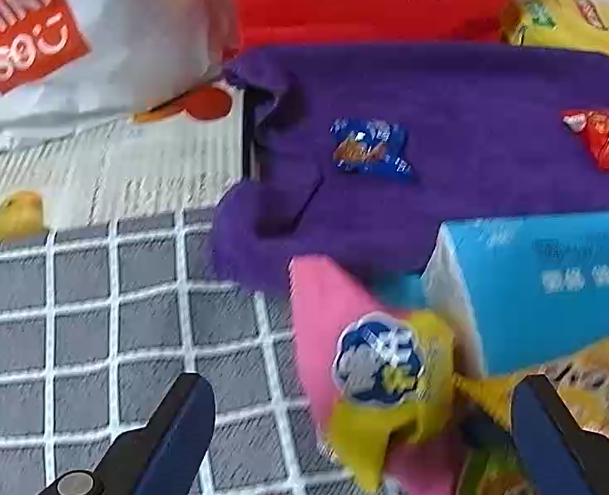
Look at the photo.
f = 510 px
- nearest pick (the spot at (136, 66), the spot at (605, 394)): spot at (605, 394)
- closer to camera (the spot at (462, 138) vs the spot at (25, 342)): spot at (25, 342)
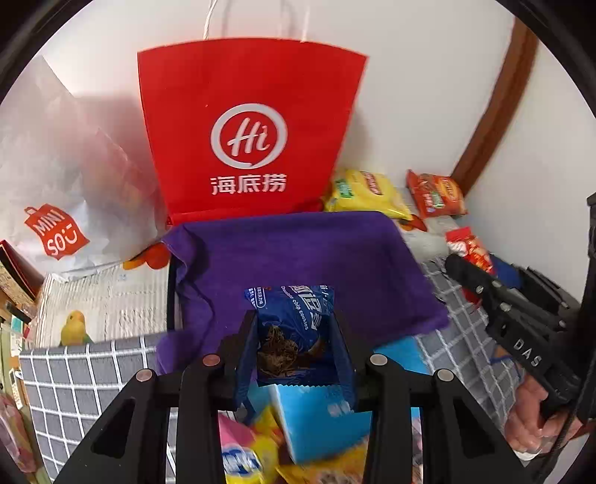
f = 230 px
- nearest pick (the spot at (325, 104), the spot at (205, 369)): spot at (205, 369)
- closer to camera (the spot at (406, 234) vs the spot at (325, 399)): spot at (325, 399)
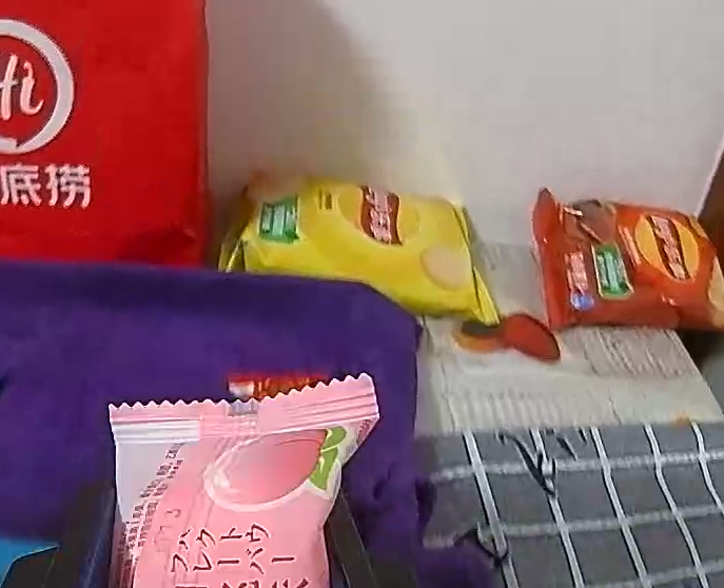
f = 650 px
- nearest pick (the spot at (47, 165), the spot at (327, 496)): spot at (327, 496)
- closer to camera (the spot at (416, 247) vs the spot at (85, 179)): spot at (85, 179)
